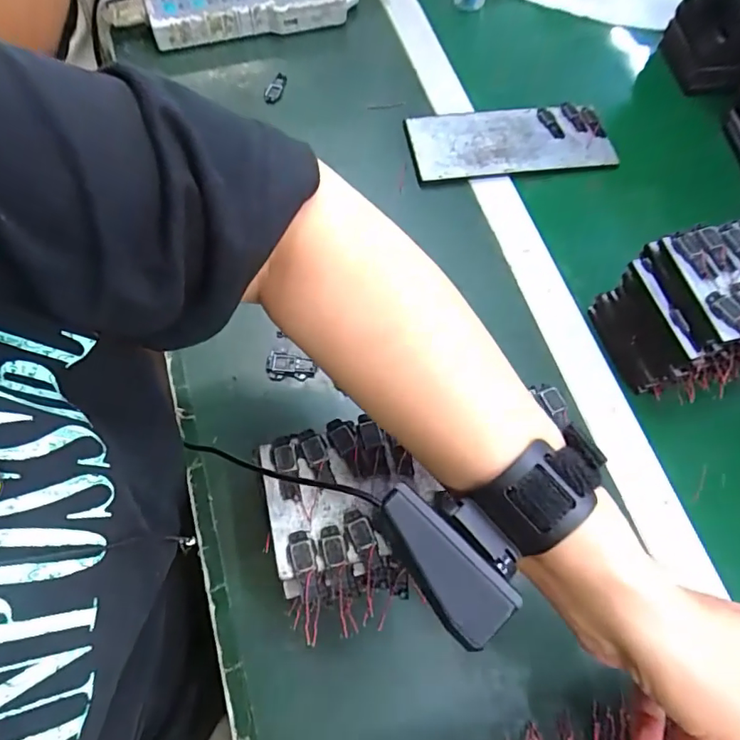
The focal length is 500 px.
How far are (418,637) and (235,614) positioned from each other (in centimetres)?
12.2

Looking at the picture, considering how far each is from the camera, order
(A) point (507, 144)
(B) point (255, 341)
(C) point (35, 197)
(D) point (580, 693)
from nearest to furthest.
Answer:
(C) point (35, 197) < (D) point (580, 693) < (B) point (255, 341) < (A) point (507, 144)

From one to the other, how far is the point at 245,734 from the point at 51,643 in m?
0.17

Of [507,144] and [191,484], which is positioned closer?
[191,484]

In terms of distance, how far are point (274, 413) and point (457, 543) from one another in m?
0.21

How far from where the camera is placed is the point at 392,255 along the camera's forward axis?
0.22 m

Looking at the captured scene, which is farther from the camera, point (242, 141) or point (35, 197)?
point (242, 141)

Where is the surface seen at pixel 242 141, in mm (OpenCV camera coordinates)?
(-52, -93, 206)

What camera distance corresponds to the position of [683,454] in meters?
0.47

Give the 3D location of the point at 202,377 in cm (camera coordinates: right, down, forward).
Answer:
(-13.0, 0.6, 39.1)

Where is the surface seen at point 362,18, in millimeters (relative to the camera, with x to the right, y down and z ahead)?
(-9, -388, 565)

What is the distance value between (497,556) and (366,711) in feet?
0.58

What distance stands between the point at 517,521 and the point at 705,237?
0.26 meters

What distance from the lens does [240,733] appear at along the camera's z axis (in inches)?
11.87

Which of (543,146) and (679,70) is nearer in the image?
(543,146)

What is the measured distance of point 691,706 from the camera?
198 mm

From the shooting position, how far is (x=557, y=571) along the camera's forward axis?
0.691 ft

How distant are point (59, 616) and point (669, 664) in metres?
0.24

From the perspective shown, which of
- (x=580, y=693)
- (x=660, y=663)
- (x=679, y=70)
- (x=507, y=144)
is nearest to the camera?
(x=660, y=663)

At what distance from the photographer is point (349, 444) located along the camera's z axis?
315mm

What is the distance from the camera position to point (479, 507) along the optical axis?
0.727ft

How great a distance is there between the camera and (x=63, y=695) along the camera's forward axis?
0.586 ft

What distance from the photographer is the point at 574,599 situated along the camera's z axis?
21.3cm
